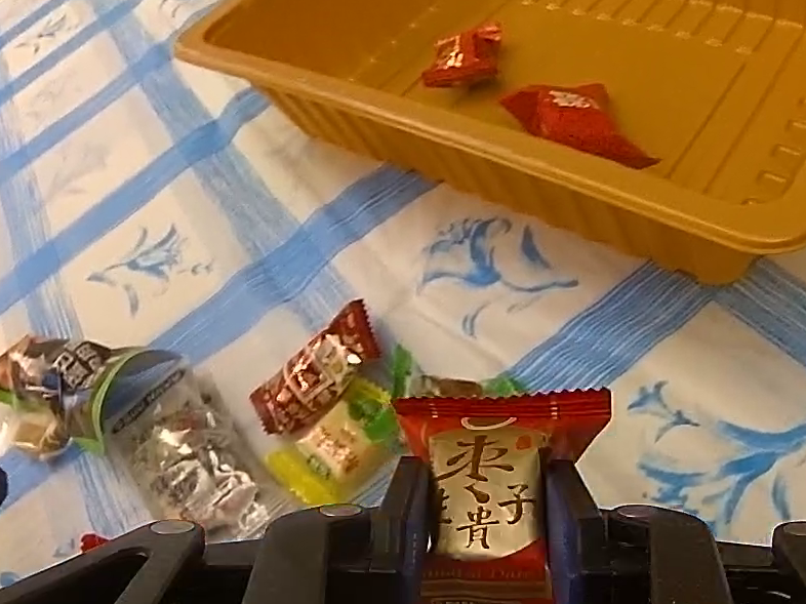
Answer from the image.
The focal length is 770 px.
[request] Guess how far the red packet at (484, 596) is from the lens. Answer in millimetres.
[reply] roughly 124 millimetres
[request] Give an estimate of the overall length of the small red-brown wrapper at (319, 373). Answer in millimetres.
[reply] roughly 51 millimetres
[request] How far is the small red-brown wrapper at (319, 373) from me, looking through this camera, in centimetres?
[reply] roughly 25.3 centimetres
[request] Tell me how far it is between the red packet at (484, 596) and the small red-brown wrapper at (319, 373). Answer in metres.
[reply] roughly 0.142 metres
